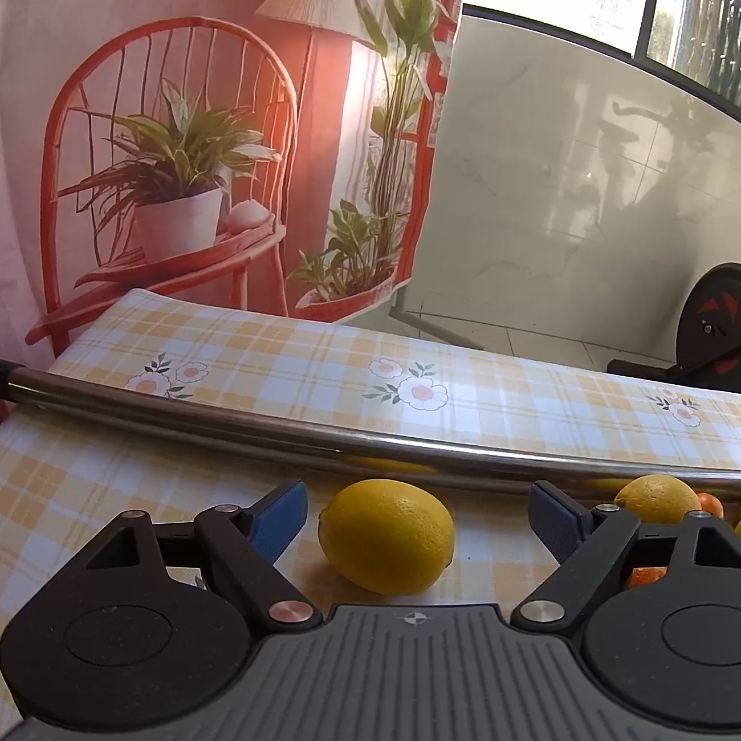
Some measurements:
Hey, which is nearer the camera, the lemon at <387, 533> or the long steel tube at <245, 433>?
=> lemon
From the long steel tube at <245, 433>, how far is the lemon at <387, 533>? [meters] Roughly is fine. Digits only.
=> 0.11
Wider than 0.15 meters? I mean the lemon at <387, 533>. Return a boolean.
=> False
